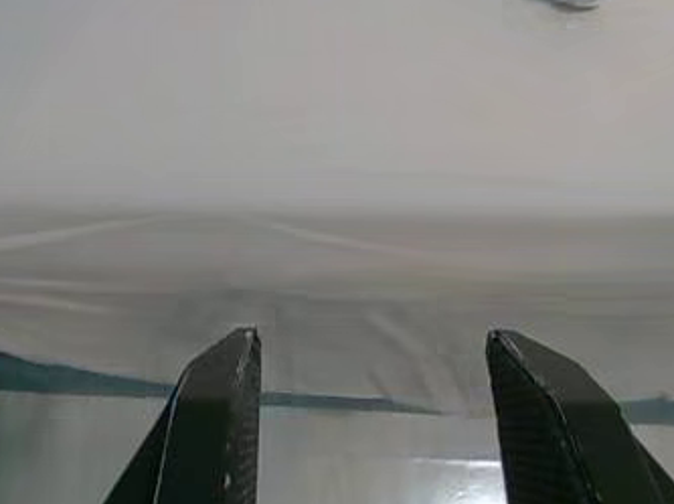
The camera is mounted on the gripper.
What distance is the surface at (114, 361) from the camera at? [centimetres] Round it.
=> 47 centimetres
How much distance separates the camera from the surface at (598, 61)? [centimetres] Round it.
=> 35 centimetres
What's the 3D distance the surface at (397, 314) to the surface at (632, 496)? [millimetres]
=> 308 millimetres
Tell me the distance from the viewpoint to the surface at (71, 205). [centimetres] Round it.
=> 34 centimetres
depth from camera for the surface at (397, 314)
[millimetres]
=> 385 millimetres
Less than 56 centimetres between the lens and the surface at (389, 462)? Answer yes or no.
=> no
